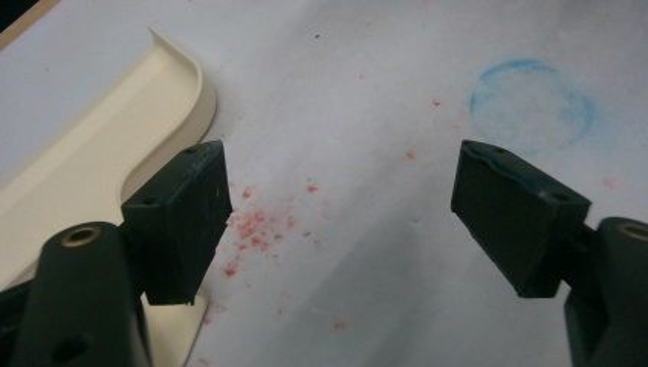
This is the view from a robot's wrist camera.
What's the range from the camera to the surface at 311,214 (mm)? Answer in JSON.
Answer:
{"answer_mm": 146}
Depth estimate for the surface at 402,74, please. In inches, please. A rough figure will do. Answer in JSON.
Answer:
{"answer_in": 6}
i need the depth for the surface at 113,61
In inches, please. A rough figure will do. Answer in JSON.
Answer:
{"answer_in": 10}
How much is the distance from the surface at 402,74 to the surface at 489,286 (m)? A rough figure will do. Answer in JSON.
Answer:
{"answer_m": 0.10}
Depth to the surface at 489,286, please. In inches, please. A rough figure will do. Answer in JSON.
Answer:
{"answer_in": 5}
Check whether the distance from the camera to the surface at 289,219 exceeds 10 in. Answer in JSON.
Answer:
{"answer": false}
